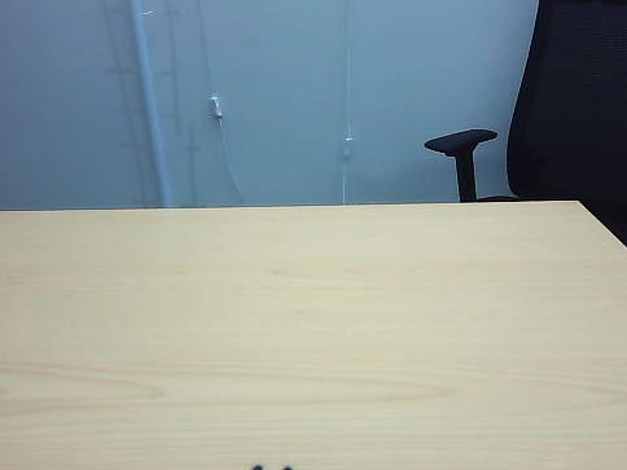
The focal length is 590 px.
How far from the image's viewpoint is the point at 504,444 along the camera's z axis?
1.127 ft

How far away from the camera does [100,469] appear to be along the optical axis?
34.2 cm

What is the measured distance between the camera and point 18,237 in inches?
27.82

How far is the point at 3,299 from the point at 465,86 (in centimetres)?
160.3

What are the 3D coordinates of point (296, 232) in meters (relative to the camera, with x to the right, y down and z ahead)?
(-0.020, -0.003, 0.680)

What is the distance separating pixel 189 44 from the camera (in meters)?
1.835

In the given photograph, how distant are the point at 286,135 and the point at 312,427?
1613 millimetres

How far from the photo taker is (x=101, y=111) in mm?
1916

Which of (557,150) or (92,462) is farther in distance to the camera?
(557,150)

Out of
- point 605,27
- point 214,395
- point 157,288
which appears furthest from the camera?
point 605,27

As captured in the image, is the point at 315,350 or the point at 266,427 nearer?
the point at 266,427

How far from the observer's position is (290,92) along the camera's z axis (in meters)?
1.871

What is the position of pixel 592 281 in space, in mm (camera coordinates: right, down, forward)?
(256, 43, 533)

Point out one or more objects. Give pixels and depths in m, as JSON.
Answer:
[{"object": "black chair", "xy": [614, 99], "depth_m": 1.562}]

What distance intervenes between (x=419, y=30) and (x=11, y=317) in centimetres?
157.4

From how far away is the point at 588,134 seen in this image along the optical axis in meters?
1.613

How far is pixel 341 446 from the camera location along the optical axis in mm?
349

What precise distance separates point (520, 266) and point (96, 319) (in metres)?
0.395
